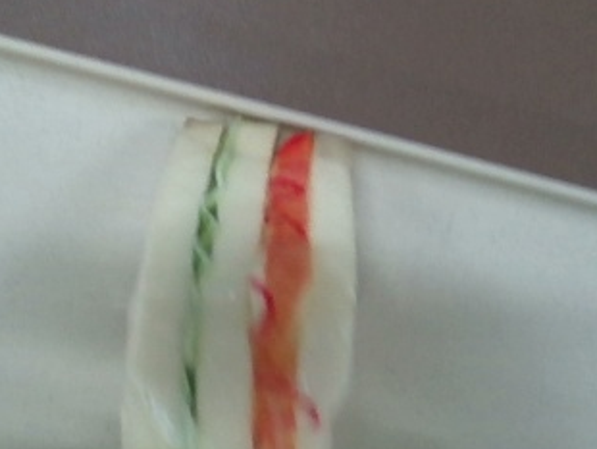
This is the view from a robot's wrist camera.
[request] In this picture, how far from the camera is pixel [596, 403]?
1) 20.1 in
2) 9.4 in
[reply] 2
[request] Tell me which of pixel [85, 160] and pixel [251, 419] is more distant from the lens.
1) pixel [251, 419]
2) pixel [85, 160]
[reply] 2
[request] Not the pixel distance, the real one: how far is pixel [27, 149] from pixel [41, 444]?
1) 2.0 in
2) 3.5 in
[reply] 2
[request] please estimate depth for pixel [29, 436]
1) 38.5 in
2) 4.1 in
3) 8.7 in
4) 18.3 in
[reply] 3
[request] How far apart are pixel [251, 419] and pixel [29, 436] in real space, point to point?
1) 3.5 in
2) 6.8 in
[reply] 1
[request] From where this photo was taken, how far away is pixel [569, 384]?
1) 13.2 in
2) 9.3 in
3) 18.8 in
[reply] 2
